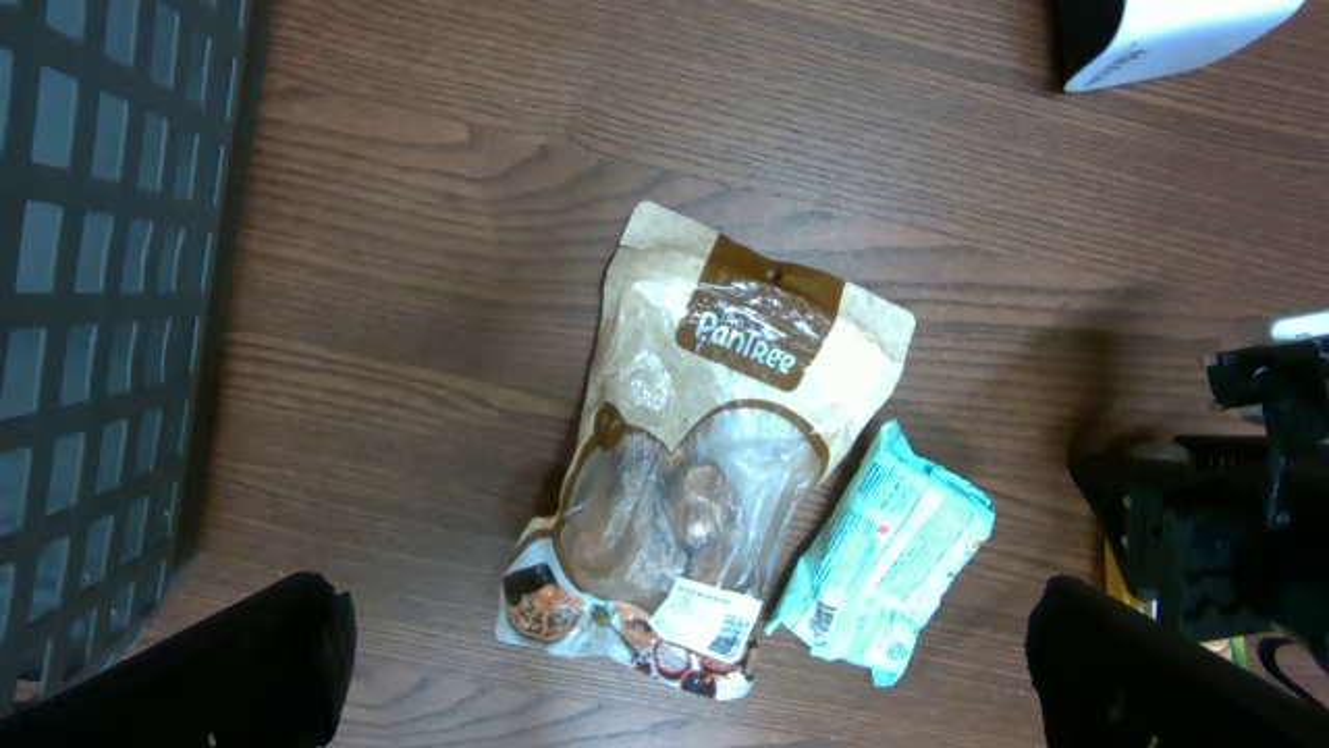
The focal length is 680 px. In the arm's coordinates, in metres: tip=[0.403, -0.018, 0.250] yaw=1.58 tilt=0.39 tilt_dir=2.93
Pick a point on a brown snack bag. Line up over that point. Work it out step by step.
Brown snack bag: pixel (750, 350)
Spot straight below the gripper: (623, 409)
Offset right in the image ≈ 0.064 m
Offset up in the image ≈ 0.027 m
Image right, in the arm's axes = (cos(yaw), sin(yaw)) = (cos(1.58), sin(1.58)) = (-0.009, 1.000)
Image up, in the arm's axes = (-sin(yaw), cos(yaw)) = (-1.000, -0.009)
Move = offset right × image right + offset up × image up = 0.064 × (-0.009, 1.000) + 0.027 × (-1.000, -0.009) = (-0.028, 0.064) m
New position = tip + move = (0.403, -0.018) + (-0.028, 0.064) = (0.375, 0.046) m
Distance to move = √((-0.028)² + 0.064²) = 0.070 m
Lined up already (within 0.02 m)? 0.070 ≥ 0.02, so no
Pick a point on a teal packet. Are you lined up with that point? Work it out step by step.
Teal packet: pixel (898, 541)
Spot straight below the gripper: (623, 409)
Offset right in the image ≈ 0.138 m
Offset up in the image ≈ -0.067 m
Image right, in the arm's axes = (cos(yaw), sin(yaw)) = (cos(1.58), sin(1.58)) = (-0.009, 1.000)
Image up, in the arm's axes = (-sin(yaw), cos(yaw)) = (-1.000, -0.009)
Move = offset right × image right + offset up × image up = 0.138 × (-0.009, 1.000) + (-0.067) × (-1.000, -0.009) = (0.066, 0.139) m
New position = tip + move = (0.403, -0.018) + (0.066, 0.139) = (0.469, 0.121) m
Distance to move = √(0.066² + 0.139²) = 0.154 m
Lined up (within 0.02 m)? 0.154 ≥ 0.02, so no
